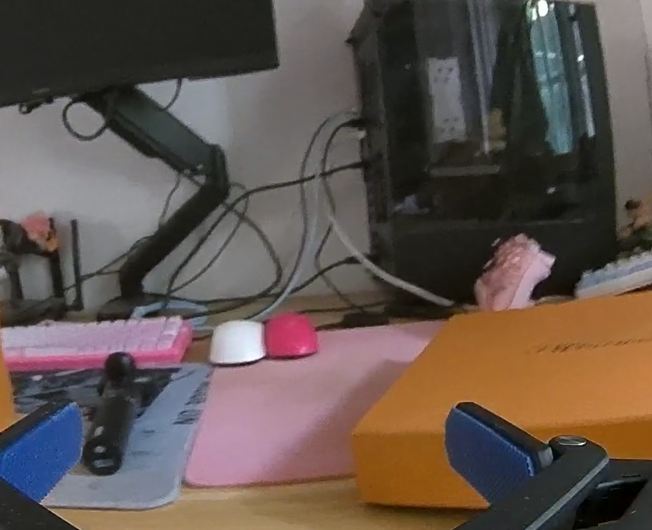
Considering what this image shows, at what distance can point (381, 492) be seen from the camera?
0.299 meters

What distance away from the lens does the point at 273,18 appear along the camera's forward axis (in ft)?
2.037

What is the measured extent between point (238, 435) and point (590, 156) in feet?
2.029

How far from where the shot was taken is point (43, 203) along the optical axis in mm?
848

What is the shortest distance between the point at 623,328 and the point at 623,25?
2.654 ft

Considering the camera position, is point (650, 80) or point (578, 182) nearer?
point (578, 182)

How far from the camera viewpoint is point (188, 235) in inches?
33.65

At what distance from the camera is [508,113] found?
72.7 centimetres

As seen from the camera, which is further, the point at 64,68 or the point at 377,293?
the point at 377,293

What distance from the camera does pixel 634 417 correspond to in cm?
24.0

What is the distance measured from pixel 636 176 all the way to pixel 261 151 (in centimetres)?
68.9

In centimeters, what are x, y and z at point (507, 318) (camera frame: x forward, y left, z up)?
(46.3, -15.5, -4.5)

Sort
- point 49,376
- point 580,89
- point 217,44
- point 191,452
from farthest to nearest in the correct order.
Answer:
point 580,89 → point 217,44 → point 49,376 → point 191,452

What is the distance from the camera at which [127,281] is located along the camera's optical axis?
0.846 m

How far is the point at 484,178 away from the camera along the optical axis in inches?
29.09

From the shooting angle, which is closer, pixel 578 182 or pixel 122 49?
pixel 122 49

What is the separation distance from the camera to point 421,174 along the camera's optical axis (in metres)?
0.731

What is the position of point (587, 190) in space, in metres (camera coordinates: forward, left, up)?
(0.740, -0.374, 0.104)

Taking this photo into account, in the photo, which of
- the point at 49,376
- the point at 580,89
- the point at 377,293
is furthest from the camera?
the point at 377,293

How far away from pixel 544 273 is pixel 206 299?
1.758 feet

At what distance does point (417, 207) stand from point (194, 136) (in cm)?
34.0

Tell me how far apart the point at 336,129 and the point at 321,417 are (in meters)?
0.532

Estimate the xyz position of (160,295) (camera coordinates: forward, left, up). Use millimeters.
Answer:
(865, 260, -49)
